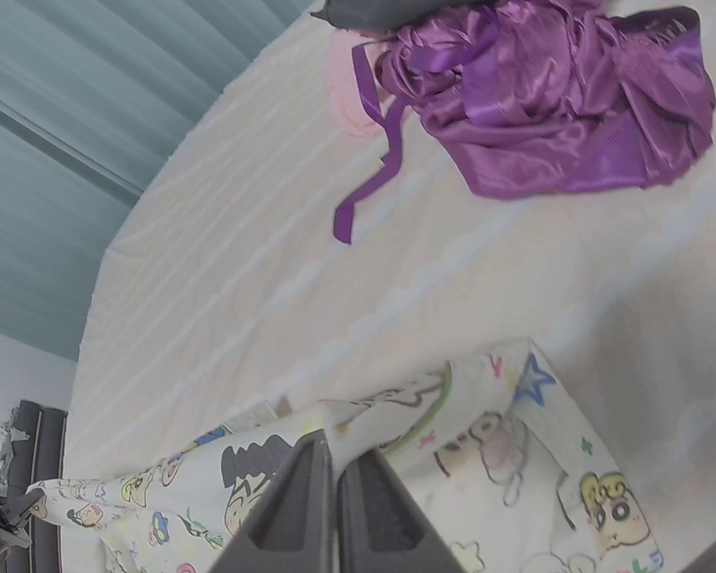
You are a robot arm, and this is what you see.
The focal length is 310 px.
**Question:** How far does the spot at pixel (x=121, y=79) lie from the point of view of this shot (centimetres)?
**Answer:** Seen from the camera, the spot at pixel (x=121, y=79) lies at a depth of 87.3 centimetres.

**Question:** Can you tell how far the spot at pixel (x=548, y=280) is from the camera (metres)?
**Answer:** Seen from the camera, the spot at pixel (x=548, y=280) lies at a depth of 0.156 metres.

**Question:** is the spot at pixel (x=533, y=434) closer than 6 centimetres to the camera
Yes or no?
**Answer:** No

